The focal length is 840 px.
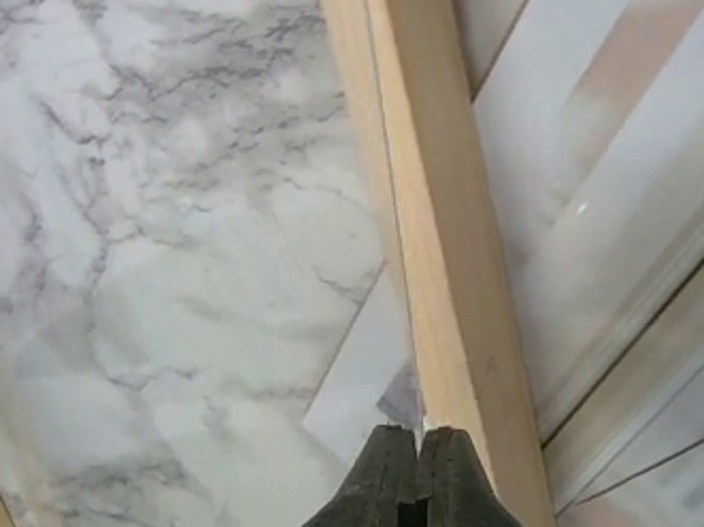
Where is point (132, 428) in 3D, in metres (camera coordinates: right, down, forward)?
(-0.080, 0.061, 0.317)

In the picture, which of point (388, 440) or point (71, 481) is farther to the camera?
point (71, 481)

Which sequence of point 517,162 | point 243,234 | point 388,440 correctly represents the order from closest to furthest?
point 388,440 < point 517,162 < point 243,234

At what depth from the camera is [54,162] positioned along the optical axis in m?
0.283

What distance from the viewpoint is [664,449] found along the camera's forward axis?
0.565ft

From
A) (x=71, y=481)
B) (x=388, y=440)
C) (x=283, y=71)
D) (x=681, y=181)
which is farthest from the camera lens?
(x=71, y=481)

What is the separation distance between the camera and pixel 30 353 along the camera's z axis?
34.4 cm

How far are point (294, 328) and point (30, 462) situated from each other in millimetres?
204

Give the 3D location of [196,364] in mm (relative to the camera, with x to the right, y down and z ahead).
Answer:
(-49, 33, 276)

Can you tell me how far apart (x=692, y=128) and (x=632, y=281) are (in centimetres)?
3.3

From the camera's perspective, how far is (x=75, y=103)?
0.265m

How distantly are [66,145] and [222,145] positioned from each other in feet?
0.227

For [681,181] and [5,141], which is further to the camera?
[5,141]

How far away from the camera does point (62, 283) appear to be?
30.8 centimetres

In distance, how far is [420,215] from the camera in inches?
6.62

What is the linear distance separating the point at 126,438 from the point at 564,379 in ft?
0.644

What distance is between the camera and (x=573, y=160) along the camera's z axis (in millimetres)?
165

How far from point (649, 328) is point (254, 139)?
0.369 feet

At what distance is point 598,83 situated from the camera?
6.16 inches

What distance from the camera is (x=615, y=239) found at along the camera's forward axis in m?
0.164

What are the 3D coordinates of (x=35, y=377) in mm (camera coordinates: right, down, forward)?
(-125, 46, 348)

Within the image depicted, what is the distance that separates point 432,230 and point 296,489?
0.133 m

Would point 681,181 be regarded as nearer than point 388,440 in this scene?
No
